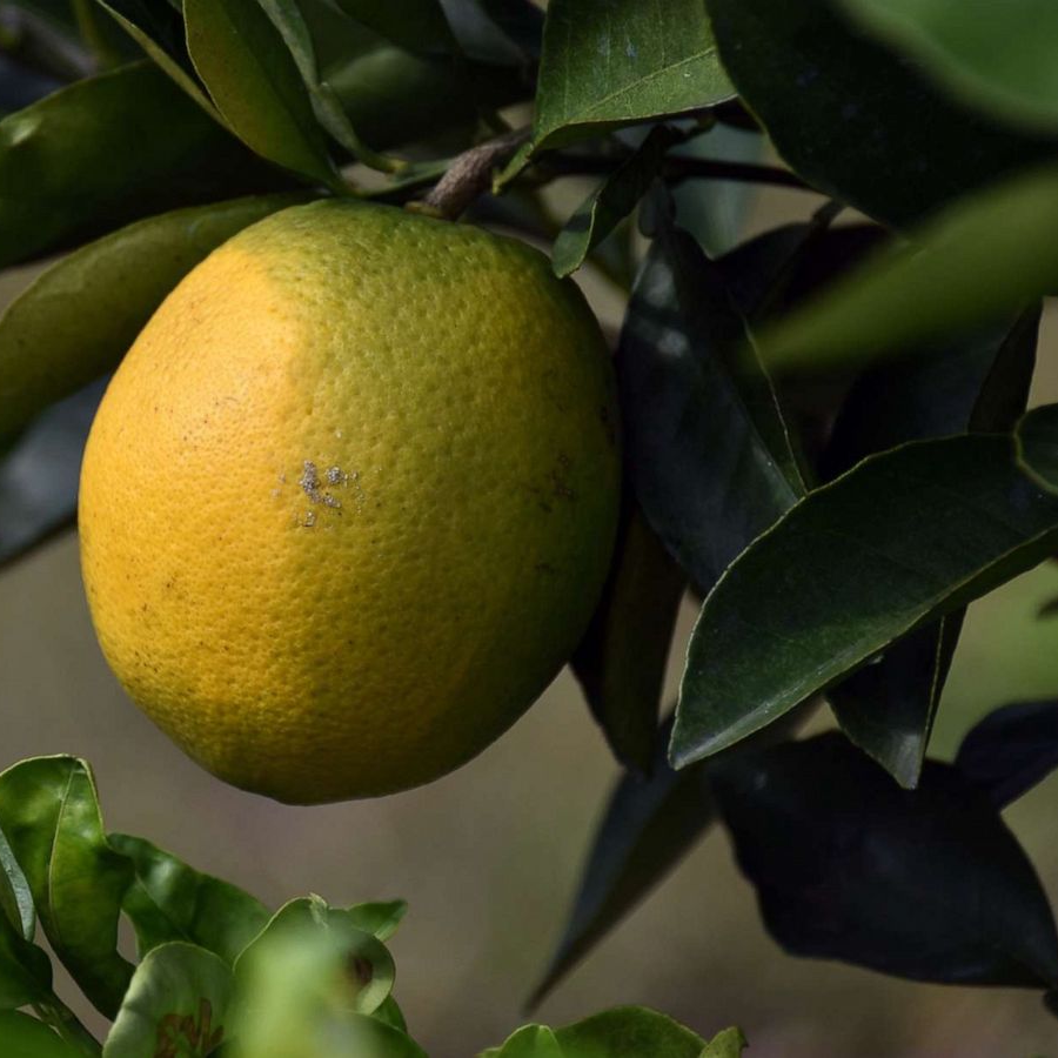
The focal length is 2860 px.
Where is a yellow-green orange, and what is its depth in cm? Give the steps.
Pixel: (352, 501)
Endpoints: (239, 783), (460, 225)
Apparent span = √((460 - 239)² + (783 - 225)²) = 600 px
Actual span ≈ 7.6 cm
Depth = focal length × actual span / apparent span = 2860 × 7.6 / 600 = 36.2 cm
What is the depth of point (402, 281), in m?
0.361
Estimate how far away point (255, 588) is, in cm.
35.7
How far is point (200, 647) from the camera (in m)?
0.365
